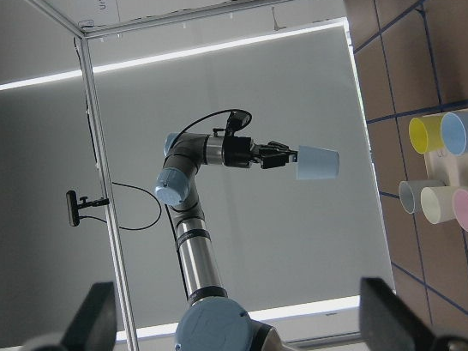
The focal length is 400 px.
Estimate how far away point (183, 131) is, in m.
1.033
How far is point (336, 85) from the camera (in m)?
2.481
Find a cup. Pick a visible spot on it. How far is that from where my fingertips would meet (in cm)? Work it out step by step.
Where the fingertips would meet: pixel (235, 288), depth: about 16.0 cm
Cup: pixel (459, 125), depth: about 67.9 cm
Ahead = object depth - fingertip depth = 67.9 - 16.0 = 51.9 cm
Right of the fingertips: about 42.2 cm
Down from the fingertips: about -9.1 cm
Total distance = sqrt(ahead^2 + right^2 + down^2) = sqrt(51.9^2 + 42.2^2 + (-9.1)^2) = 67.5 cm
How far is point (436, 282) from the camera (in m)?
1.040
